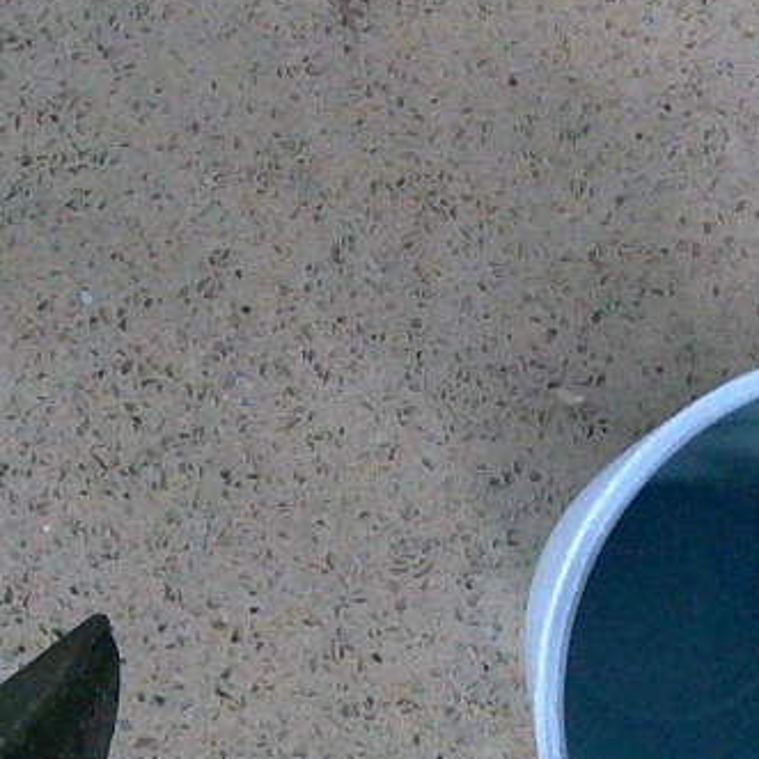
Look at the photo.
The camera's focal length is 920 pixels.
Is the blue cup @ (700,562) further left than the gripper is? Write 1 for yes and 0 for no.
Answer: 0
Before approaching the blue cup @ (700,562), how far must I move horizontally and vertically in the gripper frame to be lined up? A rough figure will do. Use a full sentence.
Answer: The in-plane displacement from the gripper axis to the blue cup @ (700,562) amounts to 6 cm right and 5 cm down.
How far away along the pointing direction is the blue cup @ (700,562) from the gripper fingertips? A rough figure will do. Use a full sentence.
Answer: Only counting the approach direction, the blue cup @ (700,562) is forward of the fingertip plane by 8 cm.
